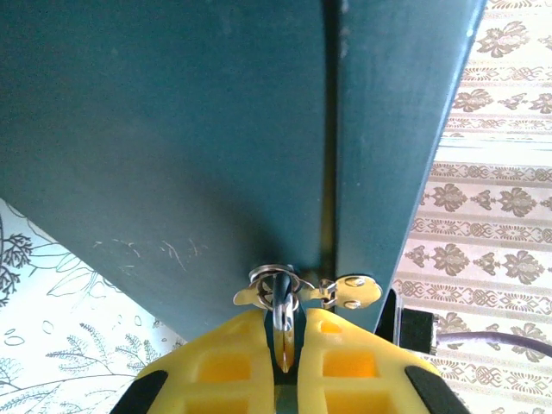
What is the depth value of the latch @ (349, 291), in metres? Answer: 0.088 m
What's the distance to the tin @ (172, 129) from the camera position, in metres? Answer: 0.054 m
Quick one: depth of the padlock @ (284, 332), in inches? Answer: 3.0 in
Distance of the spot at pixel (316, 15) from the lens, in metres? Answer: 0.037 m
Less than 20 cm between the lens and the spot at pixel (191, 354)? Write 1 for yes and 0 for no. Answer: 1
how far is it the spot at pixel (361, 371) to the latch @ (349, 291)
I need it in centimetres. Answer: 2.1 cm
